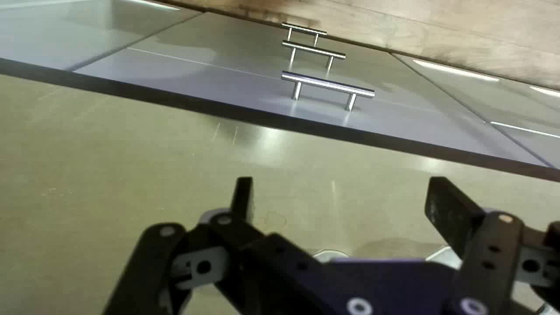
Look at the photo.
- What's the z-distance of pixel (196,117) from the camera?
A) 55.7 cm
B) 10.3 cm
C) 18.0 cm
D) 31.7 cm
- D
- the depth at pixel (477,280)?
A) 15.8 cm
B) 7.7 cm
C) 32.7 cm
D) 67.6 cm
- B
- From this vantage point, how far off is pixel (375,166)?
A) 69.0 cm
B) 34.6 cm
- B
